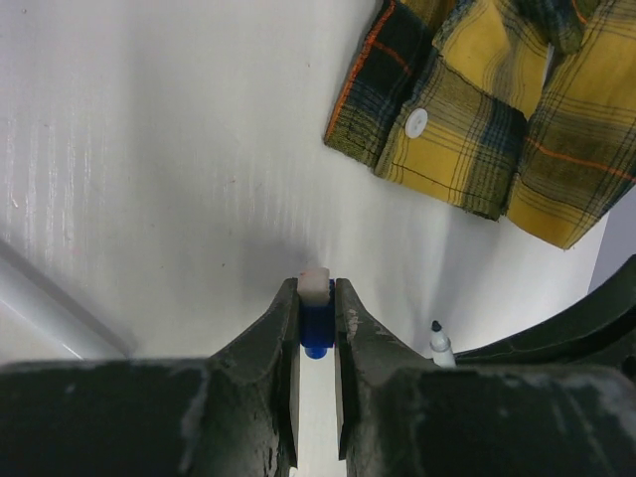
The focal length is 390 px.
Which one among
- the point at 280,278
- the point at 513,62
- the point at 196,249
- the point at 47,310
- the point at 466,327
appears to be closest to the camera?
the point at 47,310

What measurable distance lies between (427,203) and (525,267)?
12.5 cm

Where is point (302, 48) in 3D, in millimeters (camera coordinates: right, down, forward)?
(-7, -63, 129)

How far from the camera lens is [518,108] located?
0.198 m

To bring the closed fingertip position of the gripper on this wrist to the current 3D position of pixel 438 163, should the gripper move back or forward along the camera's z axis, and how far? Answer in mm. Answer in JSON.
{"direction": "forward", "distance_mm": 26}

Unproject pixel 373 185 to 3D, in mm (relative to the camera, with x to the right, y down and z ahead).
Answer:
(21, -22, 163)

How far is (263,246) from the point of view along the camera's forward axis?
139 millimetres

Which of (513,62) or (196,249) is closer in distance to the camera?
(196,249)

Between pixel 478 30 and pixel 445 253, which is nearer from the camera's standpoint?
pixel 478 30

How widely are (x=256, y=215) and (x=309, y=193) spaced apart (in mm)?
23

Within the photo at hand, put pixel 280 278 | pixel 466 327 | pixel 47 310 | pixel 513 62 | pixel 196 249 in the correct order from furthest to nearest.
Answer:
pixel 466 327
pixel 513 62
pixel 280 278
pixel 196 249
pixel 47 310

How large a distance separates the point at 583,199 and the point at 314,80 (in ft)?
0.532

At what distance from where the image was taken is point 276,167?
5.28 inches

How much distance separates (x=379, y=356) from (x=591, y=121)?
0.206 meters

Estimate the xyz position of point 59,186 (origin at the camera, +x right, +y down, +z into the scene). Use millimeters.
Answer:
(-68, -13, 98)

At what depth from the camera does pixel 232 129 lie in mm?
122

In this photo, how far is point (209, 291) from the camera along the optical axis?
13.0 cm

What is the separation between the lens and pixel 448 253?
0.207 metres

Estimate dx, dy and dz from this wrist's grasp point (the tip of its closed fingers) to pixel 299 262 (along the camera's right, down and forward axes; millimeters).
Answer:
(-7, -10, 1)

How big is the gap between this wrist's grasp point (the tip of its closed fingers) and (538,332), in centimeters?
9.3

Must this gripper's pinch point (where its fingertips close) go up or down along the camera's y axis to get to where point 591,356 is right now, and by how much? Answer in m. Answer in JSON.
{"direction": "down", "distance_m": 0.022}

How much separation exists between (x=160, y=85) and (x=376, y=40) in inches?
2.93

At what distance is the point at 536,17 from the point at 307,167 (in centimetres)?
13.8

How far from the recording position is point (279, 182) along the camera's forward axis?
0.447ft

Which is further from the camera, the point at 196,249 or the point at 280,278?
the point at 280,278

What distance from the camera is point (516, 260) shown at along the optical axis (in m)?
0.256

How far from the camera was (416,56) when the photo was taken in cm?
14.5
